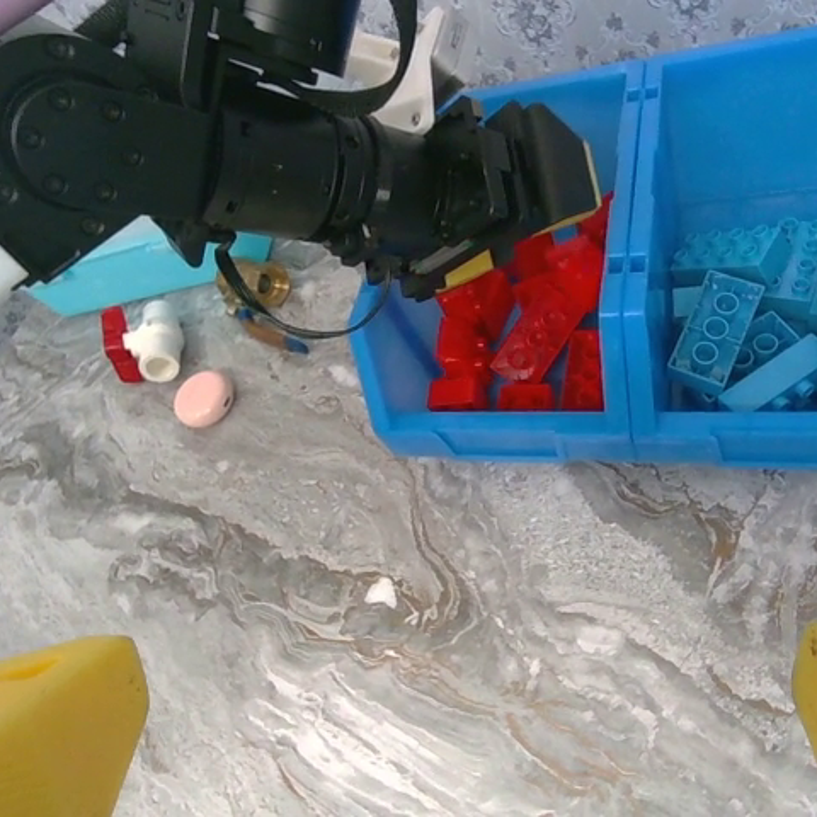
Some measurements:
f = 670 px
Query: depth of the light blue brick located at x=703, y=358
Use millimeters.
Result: 372mm or so.
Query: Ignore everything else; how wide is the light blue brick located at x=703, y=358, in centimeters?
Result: 3.1cm
